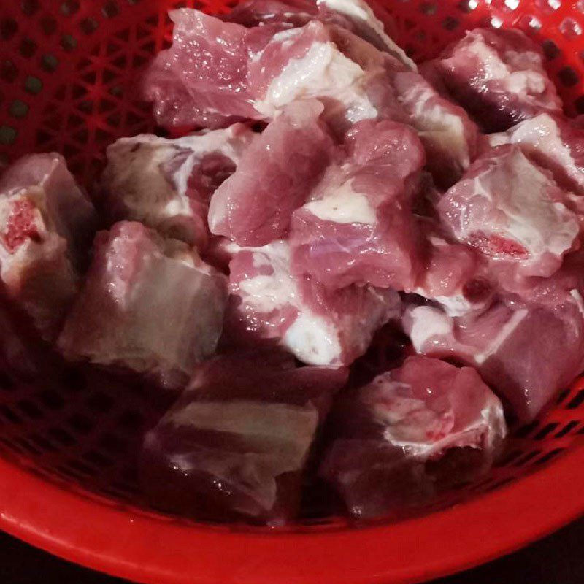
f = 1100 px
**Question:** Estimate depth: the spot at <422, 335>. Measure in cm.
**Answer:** about 31.5 centimetres

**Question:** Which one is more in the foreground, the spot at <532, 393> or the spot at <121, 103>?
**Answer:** the spot at <532, 393>

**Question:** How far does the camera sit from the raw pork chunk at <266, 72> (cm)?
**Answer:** about 31.6 centimetres

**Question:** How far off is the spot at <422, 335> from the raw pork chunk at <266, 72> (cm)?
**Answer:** about 8.8 centimetres

